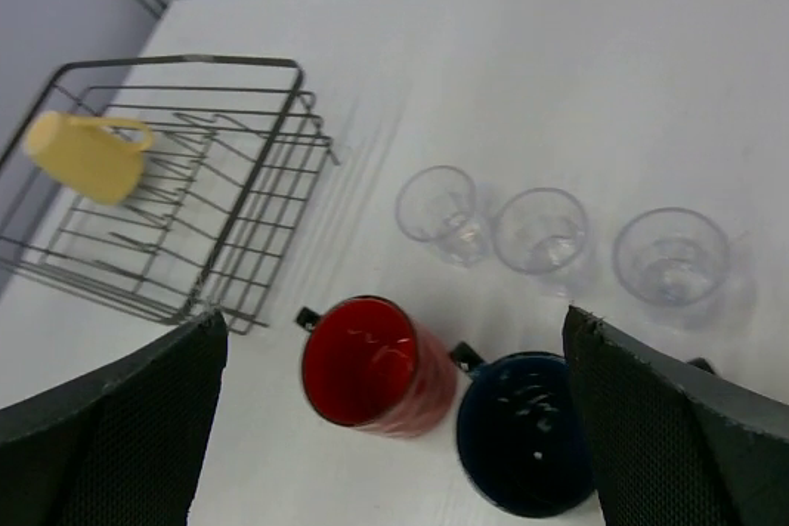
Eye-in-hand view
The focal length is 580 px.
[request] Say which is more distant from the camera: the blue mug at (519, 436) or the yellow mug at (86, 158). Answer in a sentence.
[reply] Given the blue mug at (519, 436) and the yellow mug at (86, 158), the farther one from the lens is the yellow mug.
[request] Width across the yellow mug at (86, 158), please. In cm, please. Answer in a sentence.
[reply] A gripper closing on the yellow mug at (86, 158) needs an opening of about 8.5 centimetres.
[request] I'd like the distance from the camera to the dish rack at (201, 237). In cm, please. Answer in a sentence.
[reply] The camera sees the dish rack at (201, 237) at a depth of 61.8 centimetres.
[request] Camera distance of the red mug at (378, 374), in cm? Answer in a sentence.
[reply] The camera is separated from the red mug at (378, 374) by 45.3 centimetres.
